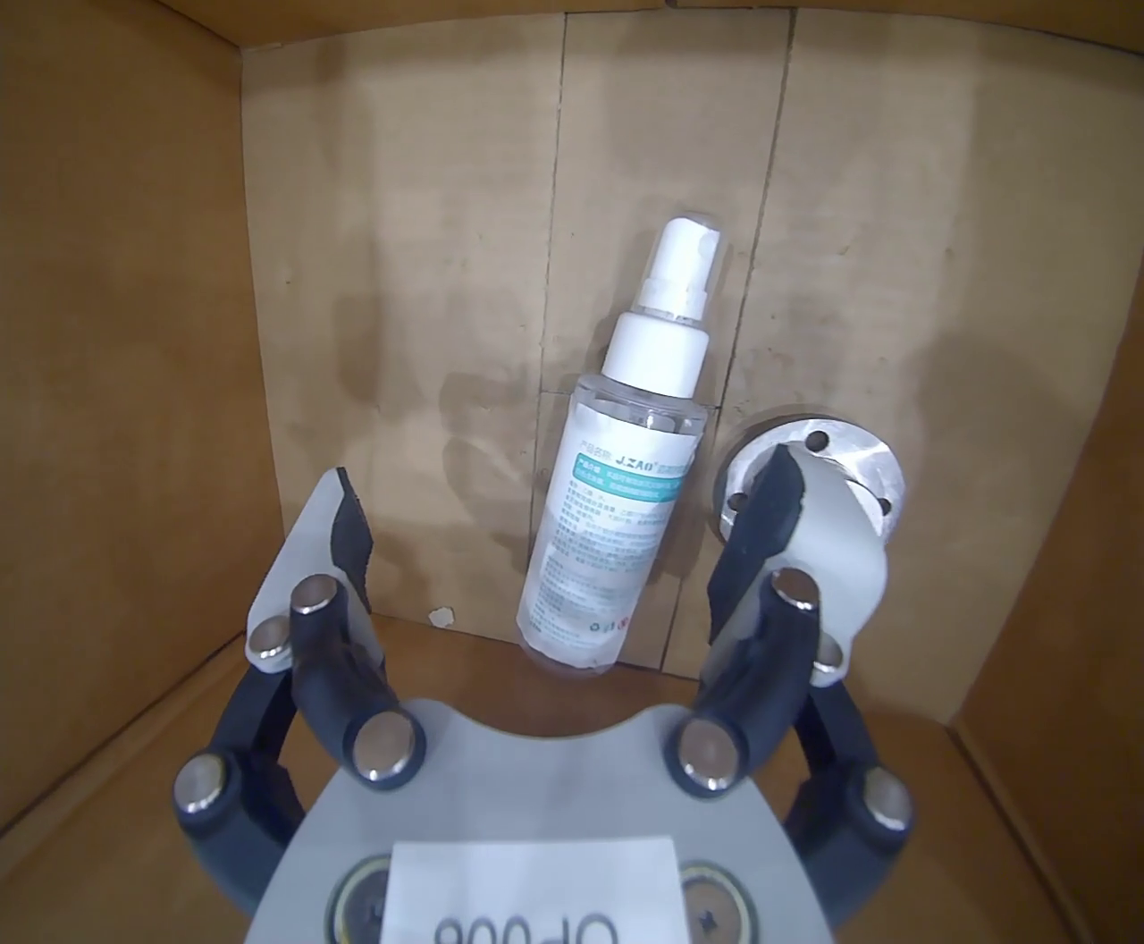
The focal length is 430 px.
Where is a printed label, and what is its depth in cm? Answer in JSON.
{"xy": [617, 502], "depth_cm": 11.5}
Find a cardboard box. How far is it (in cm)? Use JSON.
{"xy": [134, 358], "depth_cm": 12.3}
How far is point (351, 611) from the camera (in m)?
0.08
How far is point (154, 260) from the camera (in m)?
0.12
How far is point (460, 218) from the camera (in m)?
0.14
